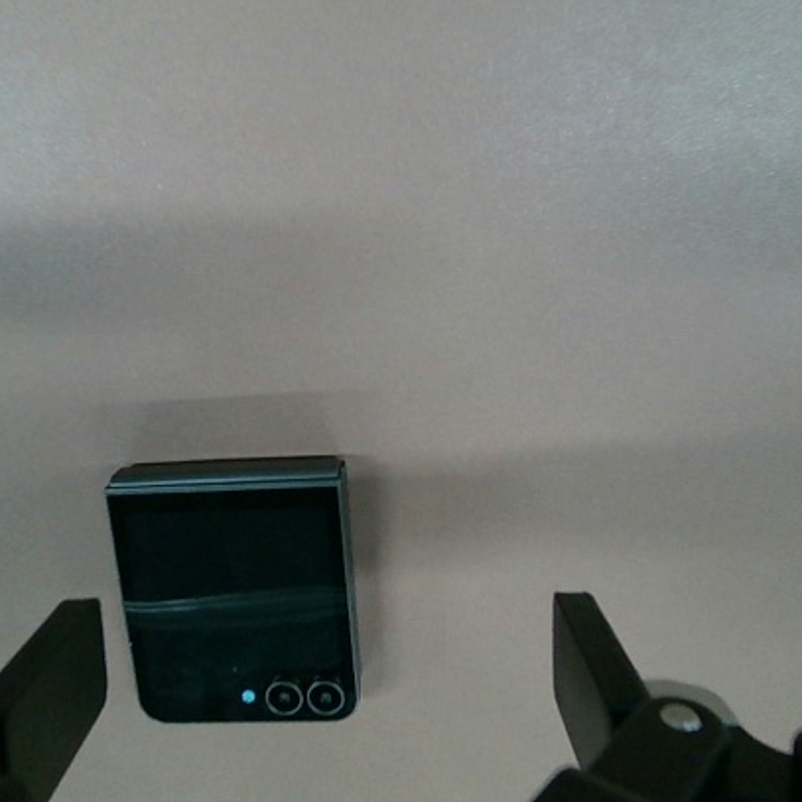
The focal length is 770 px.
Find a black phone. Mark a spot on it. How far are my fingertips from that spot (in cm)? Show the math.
Where the fingertips would meet: pixel (329, 609), depth ≈ 16.4 cm
Black phone: pixel (231, 546), depth ≈ 22.6 cm
Ahead = object depth − fingertip depth = 22.6 − 16.4 = 6.2 cm
Right of the fingertips ≈ -3.3 cm
Down from the fingertips ≈ 0.4 cm
Total distance = √(ahead² + right² + down²) = √(6.2² + (-3.3)² + 0.4²) = 7.0 cm
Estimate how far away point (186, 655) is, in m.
0.234
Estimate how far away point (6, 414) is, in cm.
23.9
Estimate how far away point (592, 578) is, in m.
0.238
